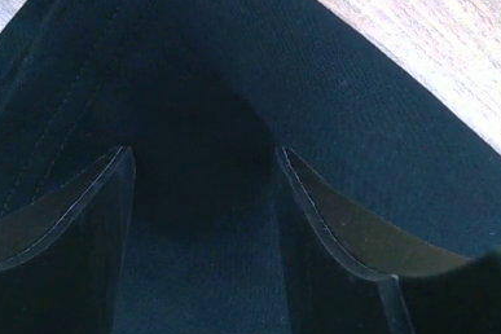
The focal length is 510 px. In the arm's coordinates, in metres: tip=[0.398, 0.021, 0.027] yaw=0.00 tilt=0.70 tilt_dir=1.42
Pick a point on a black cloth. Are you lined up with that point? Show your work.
Black cloth: pixel (163, 42)
Going straight down, the gripper lands at: (199, 150)
Error right in the picture ≈ -0.010 m
Error up in the picture ≈ 0.034 m
Picture right, in the arm's axes = (cos(yaw), sin(yaw)) = (cos(0.00), sin(0.00)) = (1.000, 0.000)
Picture up, in the arm's axes = (-sin(yaw), cos(yaw)) = (0.000, 1.000)
Move = error right × picture right + error up × picture up = -0.010 × (1.000, 0.000) + 0.034 × (0.000, 1.000) = (-0.010, 0.034) m
Target = tip + move = (0.398, 0.021) + (-0.010, 0.034) = (0.388, 0.055) m
Distance to move = √((-0.010)² + 0.034²) = 0.035 m
Lined up (within 0.02 m)? 0.035 ≥ 0.02, so no
